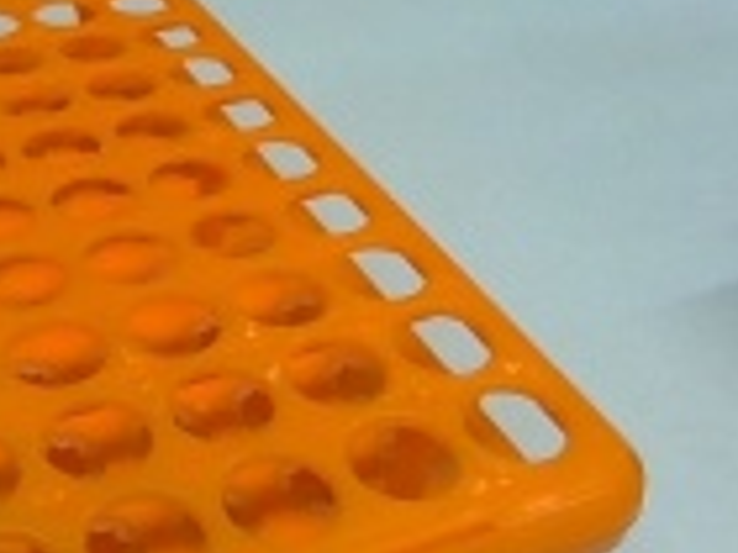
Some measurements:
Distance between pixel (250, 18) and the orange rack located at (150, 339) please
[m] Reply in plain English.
Just about 0.238m.
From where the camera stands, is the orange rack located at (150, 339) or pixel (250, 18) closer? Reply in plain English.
The nearer one is the orange rack located at (150, 339).
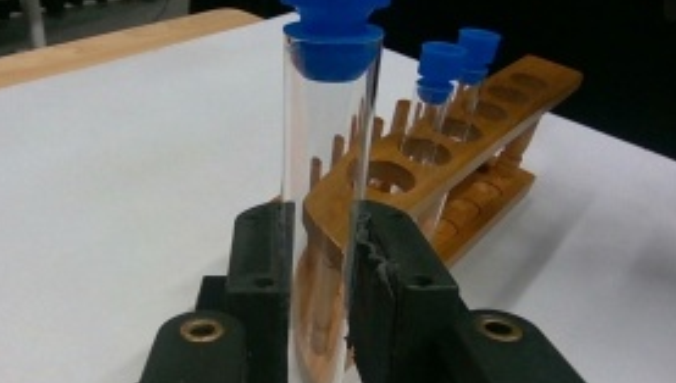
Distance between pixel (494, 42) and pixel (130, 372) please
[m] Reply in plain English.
Just about 0.200m.
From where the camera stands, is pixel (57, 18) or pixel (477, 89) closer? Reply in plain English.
The nearer one is pixel (477, 89).
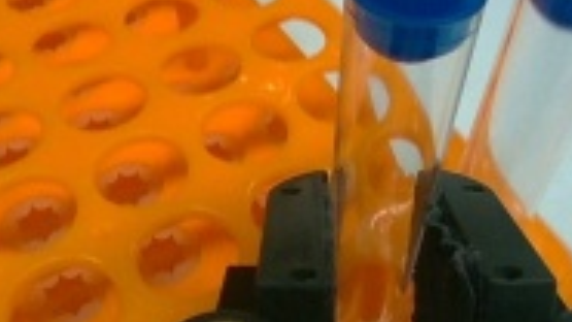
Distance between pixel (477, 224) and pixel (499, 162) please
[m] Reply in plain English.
Just about 0.009m.
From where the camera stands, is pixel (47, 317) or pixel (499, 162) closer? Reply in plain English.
The nearer one is pixel (499, 162).
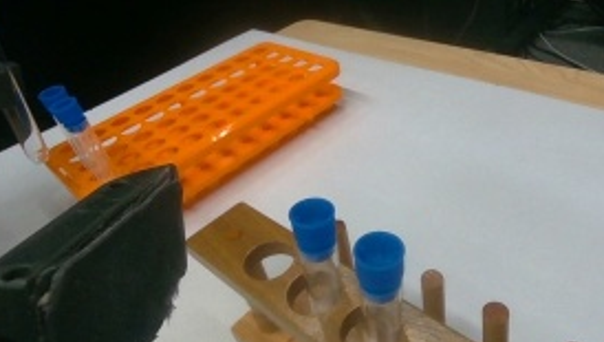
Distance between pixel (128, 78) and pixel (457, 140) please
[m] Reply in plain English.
Just about 0.903m.
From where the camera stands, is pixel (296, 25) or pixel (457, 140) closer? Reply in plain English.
The nearer one is pixel (457, 140).
